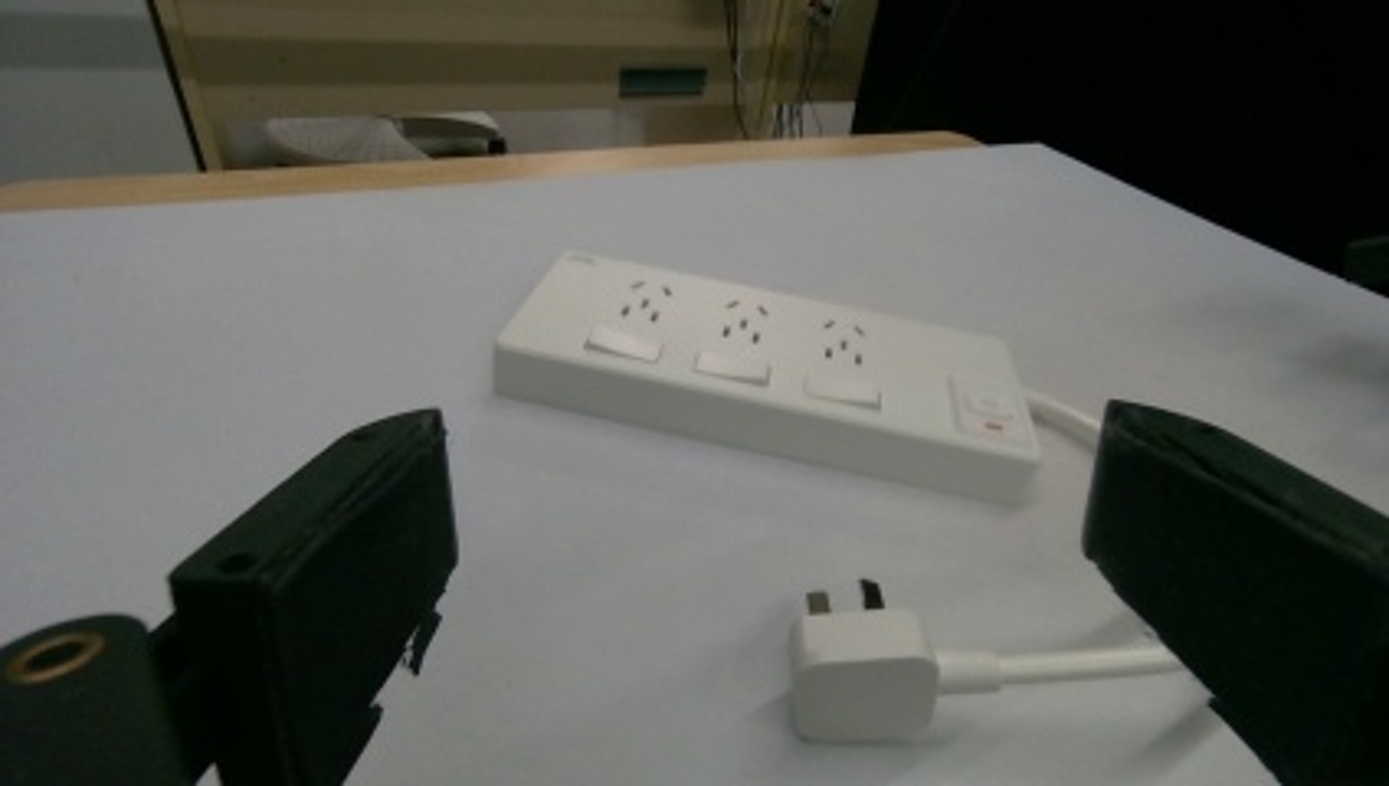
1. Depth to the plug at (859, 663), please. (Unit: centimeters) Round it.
It's 17 cm away.
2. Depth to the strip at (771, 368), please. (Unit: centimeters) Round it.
It's 28 cm away.
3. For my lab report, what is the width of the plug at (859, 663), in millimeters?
Around 35 mm, I'd say.
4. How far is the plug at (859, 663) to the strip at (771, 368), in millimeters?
134 mm or so.
